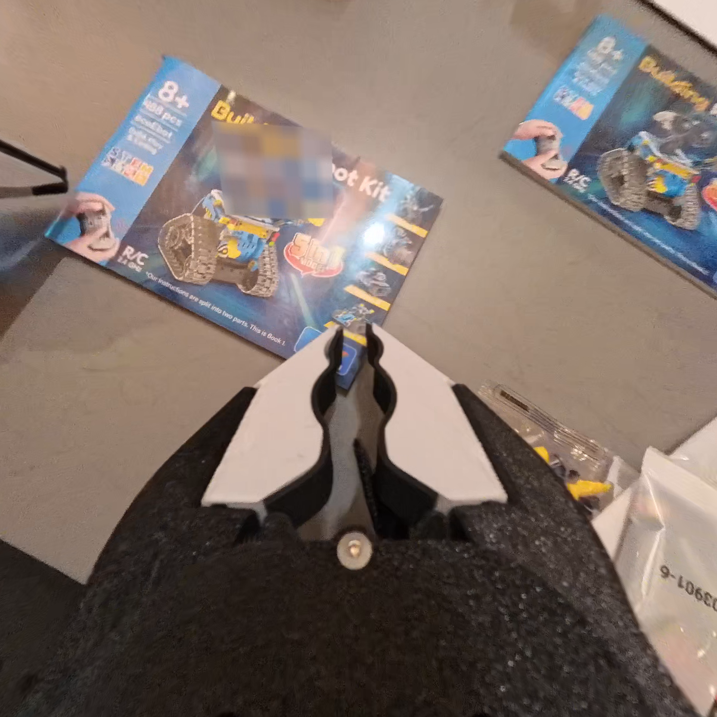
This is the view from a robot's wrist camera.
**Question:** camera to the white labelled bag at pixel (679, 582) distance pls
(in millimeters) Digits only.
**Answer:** 131

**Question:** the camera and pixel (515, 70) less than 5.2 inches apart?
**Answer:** No

